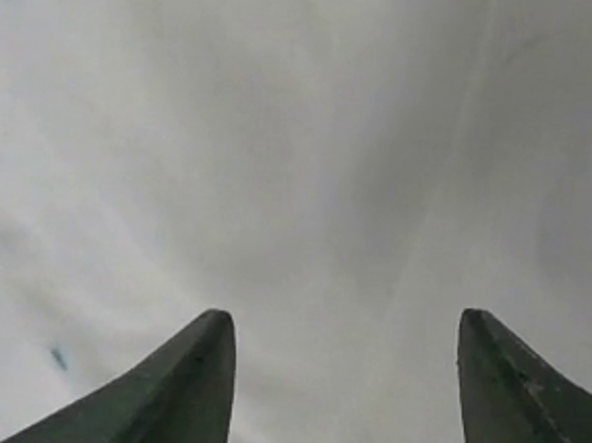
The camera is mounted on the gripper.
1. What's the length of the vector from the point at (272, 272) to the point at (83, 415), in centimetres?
~10.2 centimetres
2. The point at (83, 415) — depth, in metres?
~0.096 metres
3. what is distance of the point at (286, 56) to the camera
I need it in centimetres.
~18.2 centimetres
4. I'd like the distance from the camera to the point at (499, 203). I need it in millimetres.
~171 millimetres
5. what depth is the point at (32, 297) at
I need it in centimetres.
~24.0 centimetres
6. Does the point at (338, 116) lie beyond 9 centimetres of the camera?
yes
